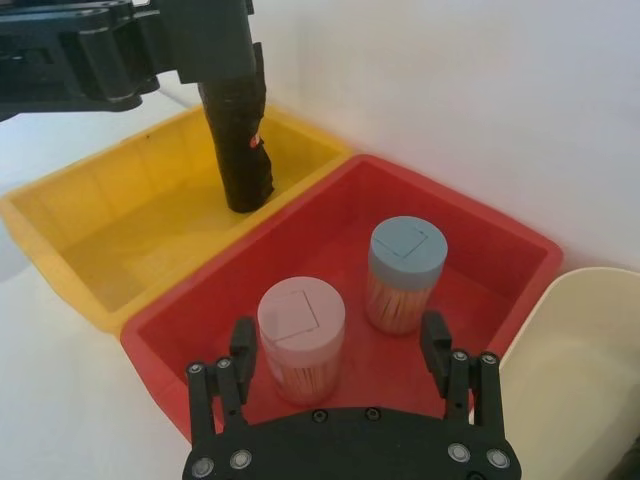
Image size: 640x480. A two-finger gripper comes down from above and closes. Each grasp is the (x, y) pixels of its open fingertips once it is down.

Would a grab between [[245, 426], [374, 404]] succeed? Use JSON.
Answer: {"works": false, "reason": "misses"}

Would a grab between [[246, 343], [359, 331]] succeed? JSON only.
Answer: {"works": true}

